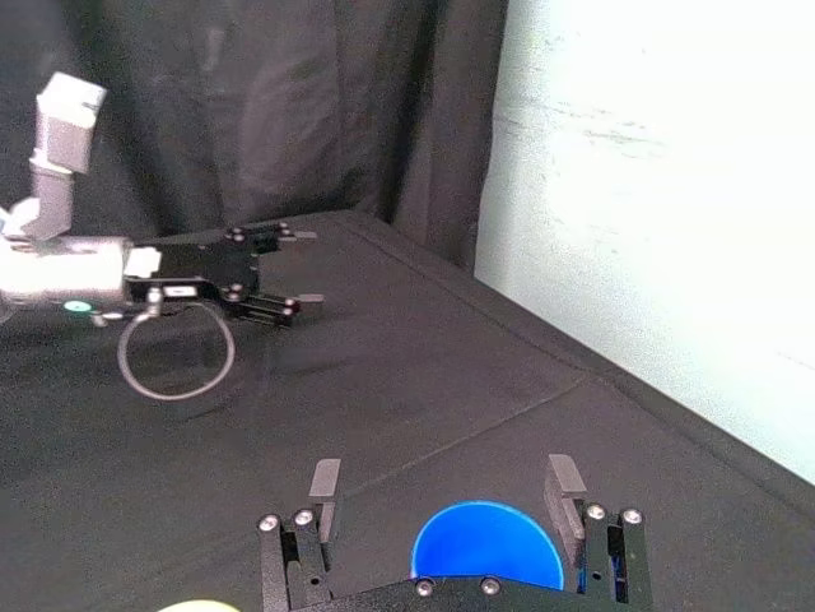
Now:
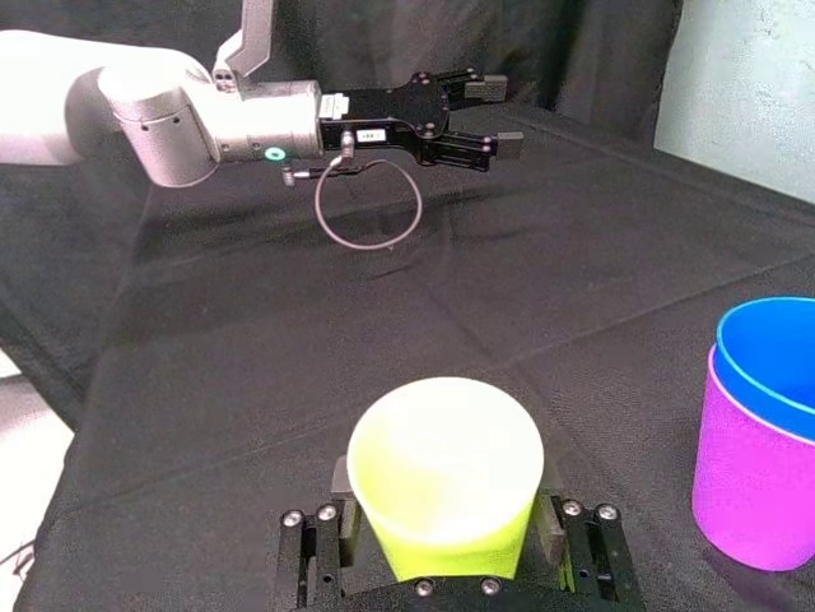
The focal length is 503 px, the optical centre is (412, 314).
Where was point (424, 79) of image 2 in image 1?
[238, 235]
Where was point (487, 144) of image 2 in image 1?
[288, 307]
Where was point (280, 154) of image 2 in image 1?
[83, 307]
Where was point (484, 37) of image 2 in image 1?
[325, 155]
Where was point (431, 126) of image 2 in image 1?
[237, 288]
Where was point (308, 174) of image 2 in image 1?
[120, 315]
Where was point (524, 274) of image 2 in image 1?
[330, 415]
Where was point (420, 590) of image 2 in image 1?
on the gripper
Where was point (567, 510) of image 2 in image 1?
on the gripper
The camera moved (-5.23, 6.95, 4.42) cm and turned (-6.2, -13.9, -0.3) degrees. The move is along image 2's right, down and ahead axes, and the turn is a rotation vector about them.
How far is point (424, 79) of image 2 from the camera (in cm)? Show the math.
Match in image 1: (238, 235)
Lens distortion: small
With the camera's turn undone = (238, 235) rotated by (6.2, 13.9, 0.3) degrees = (365, 183)
Disparity in y = 183 − 79 = 104 px
Pixels from centre = 183 − 314 = -131 px
Depth = (focal length × move down − pixels from centre × move ahead) / disparity = (503 × 6.95 − (-131) × 4.42) / 104 = (3495.85 − (-579.02)) / 104 = 4074.87 / 104 = 39.2 cm
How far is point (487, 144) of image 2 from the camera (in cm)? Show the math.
Match in image 1: (288, 307)
Lens distortion: small
With the camera's turn undone = (288, 307) rotated by (6.2, 13.9, 0.3) degrees = (412, 253)
Disparity in y = 253 − 144 = 109 px
Pixels from centre = 253 − 314 = -61 px
Depth = (focal length × move down − pixels from centre × move ahead) / disparity = (503 × 6.95 − (-61) × 4.42) / 109 = (3495.85 − (-269.62)) / 109 = 3765.47 / 109 = 34.5 cm
